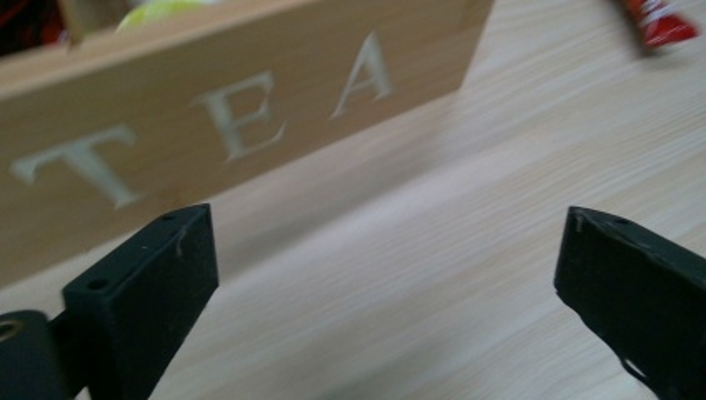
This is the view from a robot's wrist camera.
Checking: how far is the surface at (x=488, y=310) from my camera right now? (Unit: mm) 139 millimetres
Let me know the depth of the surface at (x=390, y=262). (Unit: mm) 148 millimetres
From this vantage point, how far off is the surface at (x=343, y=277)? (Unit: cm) 14.4 centimetres
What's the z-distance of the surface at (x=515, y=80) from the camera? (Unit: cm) 20.1 centimetres
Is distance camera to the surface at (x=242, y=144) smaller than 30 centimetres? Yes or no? yes
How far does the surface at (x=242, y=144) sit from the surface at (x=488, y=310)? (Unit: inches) 4.6 inches
